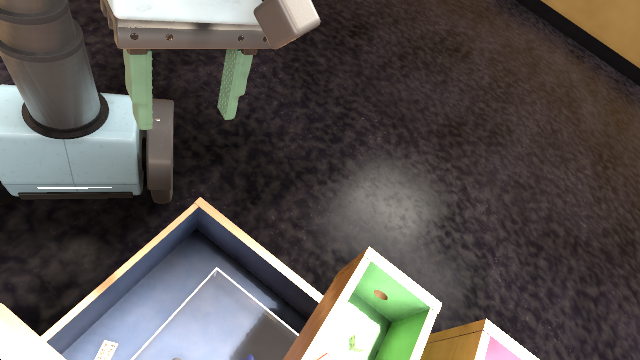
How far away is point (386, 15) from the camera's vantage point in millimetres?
2572

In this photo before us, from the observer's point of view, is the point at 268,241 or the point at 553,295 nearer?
the point at 268,241

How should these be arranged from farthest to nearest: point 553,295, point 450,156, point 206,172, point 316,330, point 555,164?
point 555,164, point 450,156, point 553,295, point 206,172, point 316,330

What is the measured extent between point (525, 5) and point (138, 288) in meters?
4.39

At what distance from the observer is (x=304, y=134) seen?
169.3cm

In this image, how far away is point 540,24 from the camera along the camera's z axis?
351.8 centimetres

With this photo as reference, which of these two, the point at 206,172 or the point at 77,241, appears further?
the point at 206,172

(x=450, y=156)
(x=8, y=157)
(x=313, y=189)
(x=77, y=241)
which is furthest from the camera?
(x=450, y=156)

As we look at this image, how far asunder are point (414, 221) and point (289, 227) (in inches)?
24.25

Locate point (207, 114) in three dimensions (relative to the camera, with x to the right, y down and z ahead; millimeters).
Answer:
(-509, -296, 1563)

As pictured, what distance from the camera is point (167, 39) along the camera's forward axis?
22.6 cm

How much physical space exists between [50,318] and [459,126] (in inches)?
84.15

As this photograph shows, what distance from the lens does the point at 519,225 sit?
1.86 metres

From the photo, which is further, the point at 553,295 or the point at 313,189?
the point at 553,295

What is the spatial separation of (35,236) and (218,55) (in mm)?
1133

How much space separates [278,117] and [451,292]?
1125 mm

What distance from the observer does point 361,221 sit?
153.6cm

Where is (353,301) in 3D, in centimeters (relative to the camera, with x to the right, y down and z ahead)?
(4.9, 17.9, 51.0)

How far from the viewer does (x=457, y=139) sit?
2.07m

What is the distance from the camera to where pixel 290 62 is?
1937mm

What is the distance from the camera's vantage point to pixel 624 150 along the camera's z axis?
106.32 inches

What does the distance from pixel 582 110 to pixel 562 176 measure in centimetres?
98.5

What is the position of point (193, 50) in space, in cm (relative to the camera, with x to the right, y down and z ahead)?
(-63.7, -65.2, 174.0)
